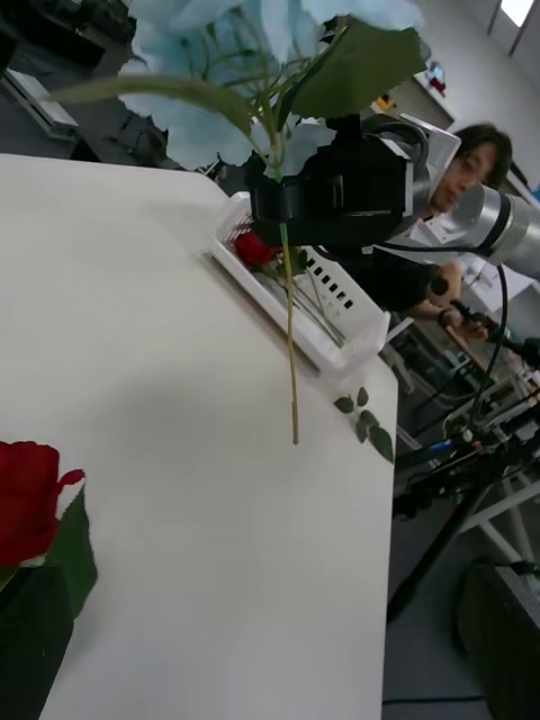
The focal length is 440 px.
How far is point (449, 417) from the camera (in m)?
4.048
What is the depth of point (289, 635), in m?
0.391
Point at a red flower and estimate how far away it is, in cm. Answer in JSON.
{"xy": [30, 488], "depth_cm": 24.8}
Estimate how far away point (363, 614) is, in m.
0.477
